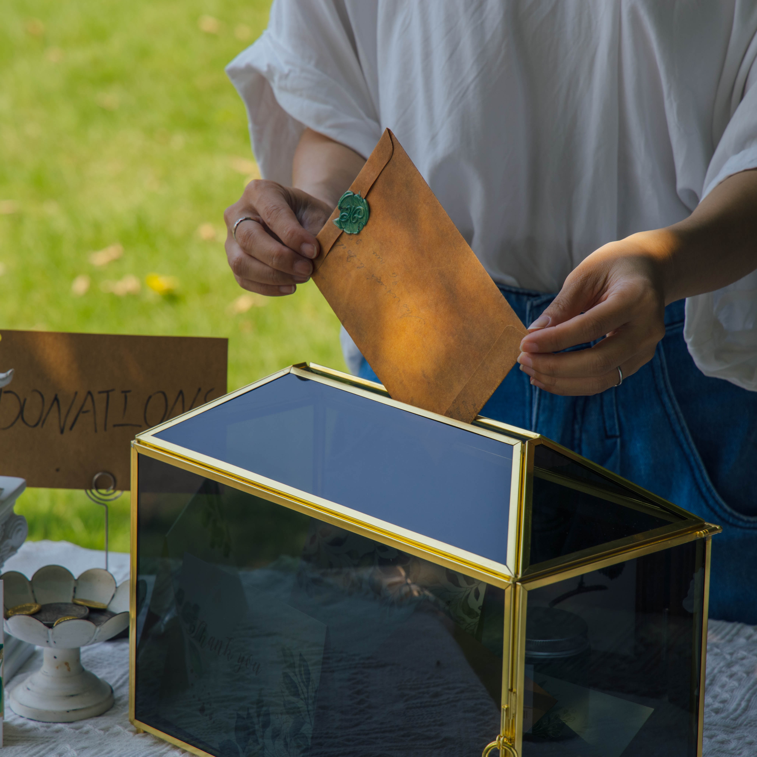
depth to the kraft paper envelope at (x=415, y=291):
71.4 centimeters
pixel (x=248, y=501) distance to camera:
71.4 centimeters
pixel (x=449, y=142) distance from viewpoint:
87.6 centimeters
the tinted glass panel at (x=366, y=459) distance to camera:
71.2 centimeters
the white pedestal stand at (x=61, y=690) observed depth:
78.8 centimeters
